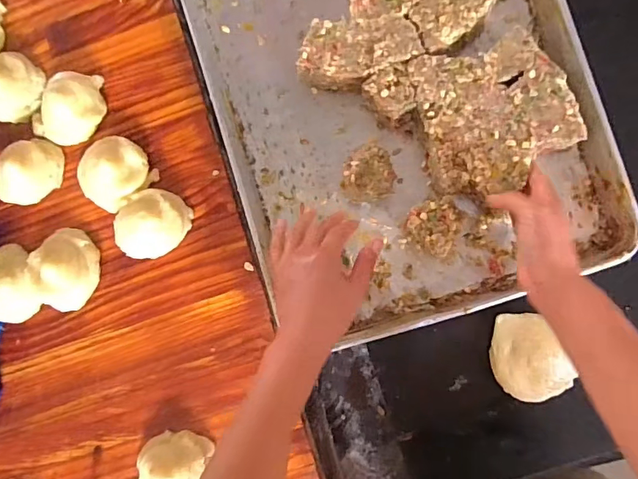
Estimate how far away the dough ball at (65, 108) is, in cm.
53.9
